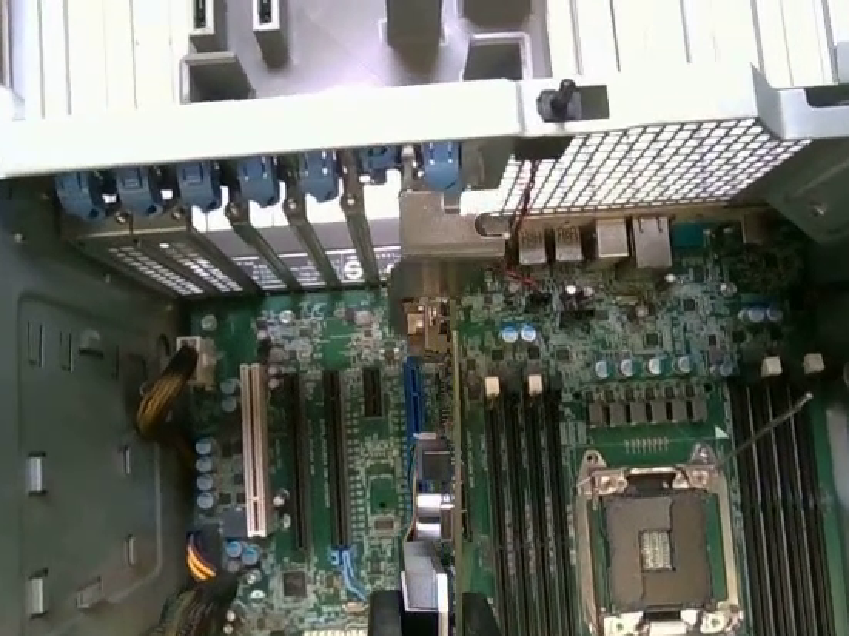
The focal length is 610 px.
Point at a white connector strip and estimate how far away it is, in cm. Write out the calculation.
Pixel: (255, 448)
Opposite edges: (252, 363), (259, 536)
Size in the image = √((259 − 252)² + (536 − 363)²) = 173 px
True size ≈ 8.6 cm
Depth = focal length × true size / size in the image = 610 × 8.6 / 173 = 30.3 cm
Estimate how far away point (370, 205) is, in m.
0.22
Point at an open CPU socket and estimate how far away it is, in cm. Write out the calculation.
Pixel: (654, 548)
Opposite edges: (582, 560), (733, 545)
Size in the image = √((733 − 582)² + (560 − 545)²) = 152 px
True size ≈ 7.6 cm
Depth = focal length × true size / size in the image = 610 × 7.6 / 152 = 30.5 cm
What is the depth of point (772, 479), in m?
0.30
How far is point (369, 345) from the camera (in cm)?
31.8
